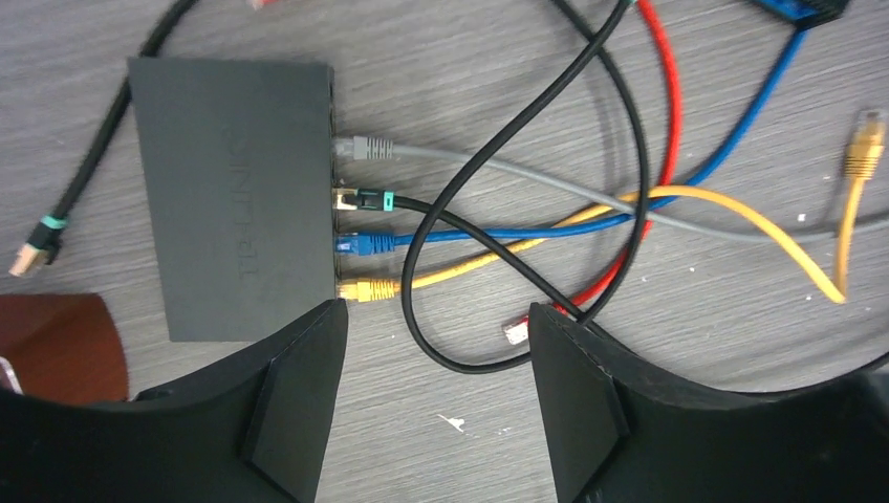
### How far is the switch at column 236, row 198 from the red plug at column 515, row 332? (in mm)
190 millimetres

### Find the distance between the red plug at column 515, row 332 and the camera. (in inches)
11.9 inches

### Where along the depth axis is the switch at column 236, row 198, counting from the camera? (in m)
0.249 metres

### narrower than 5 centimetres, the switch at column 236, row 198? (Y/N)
N

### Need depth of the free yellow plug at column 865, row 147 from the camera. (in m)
0.283 metres

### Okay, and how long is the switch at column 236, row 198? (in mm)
158 millimetres

